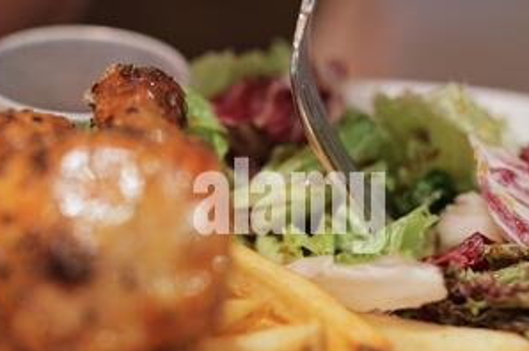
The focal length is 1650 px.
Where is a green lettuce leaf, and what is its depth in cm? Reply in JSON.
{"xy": [354, 241], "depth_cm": 43.0}
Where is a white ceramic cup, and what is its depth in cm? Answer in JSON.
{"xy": [63, 66], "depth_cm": 52.3}
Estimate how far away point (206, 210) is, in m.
0.33
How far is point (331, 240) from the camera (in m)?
0.43
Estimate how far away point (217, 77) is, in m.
0.59
